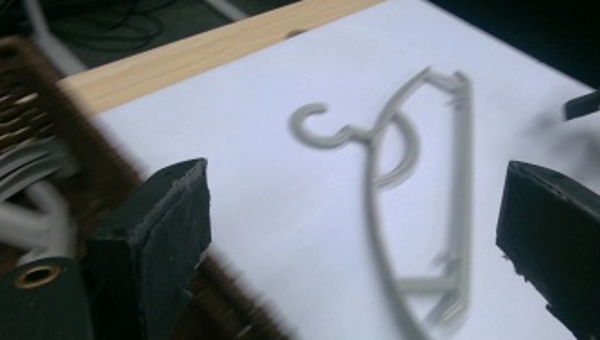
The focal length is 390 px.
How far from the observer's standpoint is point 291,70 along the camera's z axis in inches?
18.69

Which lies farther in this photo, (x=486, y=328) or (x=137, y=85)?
(x=137, y=85)

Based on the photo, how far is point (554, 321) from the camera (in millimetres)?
302

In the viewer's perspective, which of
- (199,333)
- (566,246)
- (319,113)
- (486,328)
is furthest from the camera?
(319,113)

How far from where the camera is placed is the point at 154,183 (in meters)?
0.085

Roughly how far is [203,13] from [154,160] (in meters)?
1.737

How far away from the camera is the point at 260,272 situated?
0.986 feet

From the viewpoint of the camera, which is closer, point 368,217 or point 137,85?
point 368,217

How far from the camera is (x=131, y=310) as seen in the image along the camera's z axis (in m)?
0.068

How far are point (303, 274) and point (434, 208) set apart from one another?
145mm

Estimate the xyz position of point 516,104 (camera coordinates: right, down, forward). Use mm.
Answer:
(286, -86, 494)

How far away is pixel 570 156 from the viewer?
1.439 ft

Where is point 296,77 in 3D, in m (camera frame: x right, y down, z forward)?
(-0.004, -0.111, 0.467)

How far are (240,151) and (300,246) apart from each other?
0.115 meters

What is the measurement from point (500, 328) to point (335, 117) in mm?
253

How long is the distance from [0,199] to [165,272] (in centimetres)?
26.9

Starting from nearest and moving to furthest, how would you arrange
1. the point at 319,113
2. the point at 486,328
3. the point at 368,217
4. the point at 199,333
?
the point at 199,333, the point at 486,328, the point at 368,217, the point at 319,113

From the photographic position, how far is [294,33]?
0.574 m

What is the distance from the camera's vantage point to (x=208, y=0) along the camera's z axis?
1.932 m

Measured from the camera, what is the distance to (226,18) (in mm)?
1879

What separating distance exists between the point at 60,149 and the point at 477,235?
1.172ft

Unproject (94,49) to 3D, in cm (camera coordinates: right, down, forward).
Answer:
(-83.3, -49.1, 160.0)
